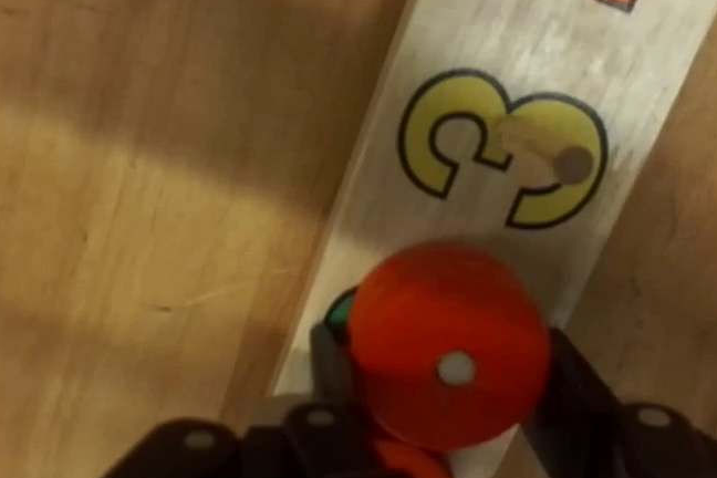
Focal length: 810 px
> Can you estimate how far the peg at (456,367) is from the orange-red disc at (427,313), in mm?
About 12 millimeters, straight-line.
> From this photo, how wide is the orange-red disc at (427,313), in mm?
I'd put it at 35 millimeters.
